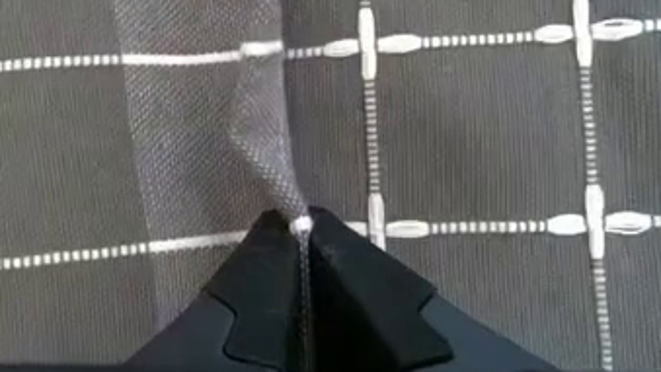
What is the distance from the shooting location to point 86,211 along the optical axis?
11.2 cm

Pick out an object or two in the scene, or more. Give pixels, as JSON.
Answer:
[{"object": "towel", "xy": [264, 168]}]

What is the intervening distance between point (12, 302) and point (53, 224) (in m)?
0.02

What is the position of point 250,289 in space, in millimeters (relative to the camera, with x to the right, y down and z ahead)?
(-10, 12, 75)

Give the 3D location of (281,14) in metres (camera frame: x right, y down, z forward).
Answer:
(-0.009, -0.032, 0.114)

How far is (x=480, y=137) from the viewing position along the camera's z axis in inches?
4.55

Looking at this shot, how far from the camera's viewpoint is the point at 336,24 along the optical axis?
0.11 metres

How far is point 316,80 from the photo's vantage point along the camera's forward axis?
11.5 cm

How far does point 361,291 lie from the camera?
0.08m

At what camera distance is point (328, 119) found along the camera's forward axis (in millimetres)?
115

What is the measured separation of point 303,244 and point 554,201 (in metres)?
0.05

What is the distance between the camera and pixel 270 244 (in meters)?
0.09

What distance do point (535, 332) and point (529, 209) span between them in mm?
21

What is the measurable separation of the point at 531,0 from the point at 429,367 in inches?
3.04

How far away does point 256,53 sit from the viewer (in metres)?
0.11
